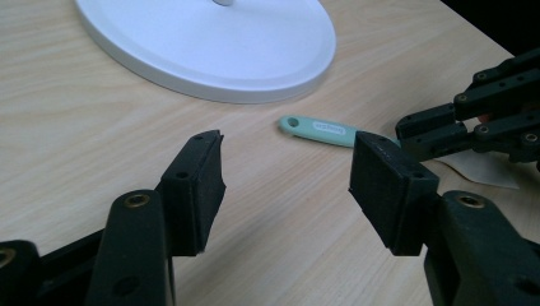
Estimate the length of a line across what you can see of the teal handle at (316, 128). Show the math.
Real size ≈ 1.4 cm
Endpoints: (314, 140), (318, 120)
Size in pixels = √((318 − 314)² + (140 − 120)²) = 20 px
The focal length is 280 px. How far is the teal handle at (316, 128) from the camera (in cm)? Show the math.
Distance = focal length × real size ÷ size in pixels = 280 × 1.4 ÷ 20 = 19.6 cm
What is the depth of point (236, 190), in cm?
15.1
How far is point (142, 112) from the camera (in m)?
0.159
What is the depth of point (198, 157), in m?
0.084
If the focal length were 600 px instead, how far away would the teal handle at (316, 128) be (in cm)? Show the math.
Distance = focal length × real size ÷ size in pixels = 600 × 1.4 ÷ 20 = 42.0 cm
